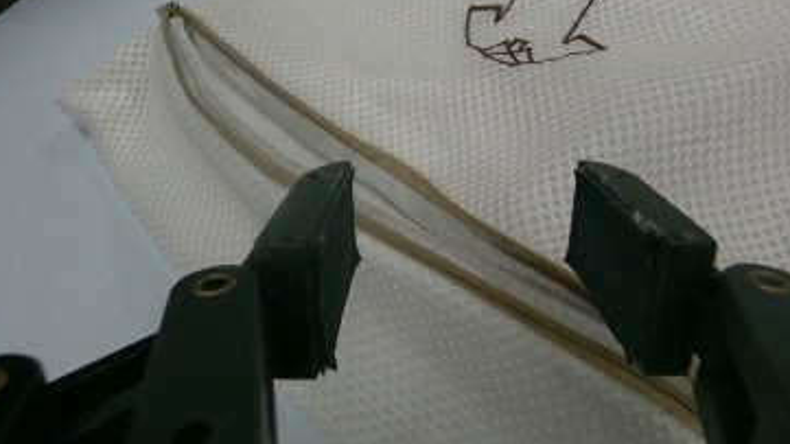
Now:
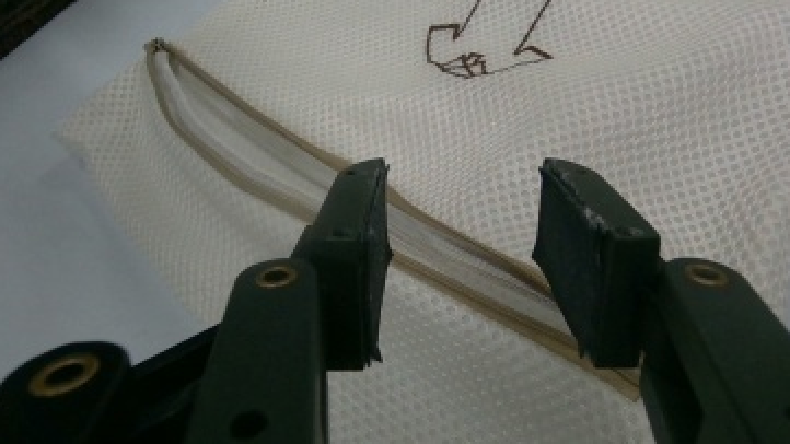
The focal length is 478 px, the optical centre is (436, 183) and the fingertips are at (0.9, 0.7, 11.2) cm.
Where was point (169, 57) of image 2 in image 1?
[185, 24]
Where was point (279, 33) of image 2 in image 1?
[304, 4]
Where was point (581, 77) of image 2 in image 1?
[641, 73]
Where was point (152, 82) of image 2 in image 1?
[168, 50]
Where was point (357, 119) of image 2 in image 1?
[390, 103]
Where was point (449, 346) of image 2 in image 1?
[466, 341]
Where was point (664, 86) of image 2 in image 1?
[735, 88]
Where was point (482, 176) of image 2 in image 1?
[532, 176]
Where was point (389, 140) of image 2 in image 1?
[424, 129]
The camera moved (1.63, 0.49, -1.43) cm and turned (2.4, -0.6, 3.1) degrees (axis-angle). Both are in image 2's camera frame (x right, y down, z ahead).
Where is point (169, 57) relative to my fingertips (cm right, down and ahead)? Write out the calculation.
In image 1: (185, 24)
Lens distortion: small
Corrected for the turn = (185, 24) rotated by (-2.4, 0.6, -3.1) degrees = (187, 60)
Shift in x = 187 - 169 = 18 px
Pixels from centre = 187 - 436 = -249 px
Depth = (focal length * move right - pixels from centre * move ahead) / shift = (478 * 1.63 - (-249) * (-1.43)) / 18 = (779.14 - 356.07) / 18 = 423.07 / 18 = 23.5 cm
Right of the camera ~ -13.3 cm
Down from the camera ~ -6.2 cm
Offset = (right, down, depth) - fingertips = (-13.3, -6.2, 23.5) - (0.9, 0.7, 11.2) = (-14.2, -6.9, 12.3) cm
Between the fingers? no
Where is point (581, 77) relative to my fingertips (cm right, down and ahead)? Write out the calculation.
In image 1: (641, 73)
Lens distortion: small
Corrected for the turn = (641, 73) rotated by (-2.4, 0.6, -3.1) degrees = (639, 82)
Shift in x = 639 - 581 = 58 px
Pixels from centre = 639 - 436 = 203 px
Depth = (focal length * move right - pixels from centre * move ahead) / shift = (478 * 1.63 - 203 * (-1.43)) / 58 = (779.14 - (-290.29)) / 58 = 1069.43 / 58 = 18.4 cm
Right of the camera = (x - centre x) * depth / focal length = (581 - 436) * 18.4 / 478 = 5.6 cm
Down from the camera = (y - centre y) * depth / focal length = (77 - 183) * 18.4 / 478 = -4.1 cm
Offset = (right, down, depth) - fingertips = (5.6, -4.1, 18.4) - (0.9, 0.7, 11.2) = (4.7, -4.8, 7.2) cm
Between the fingers? no
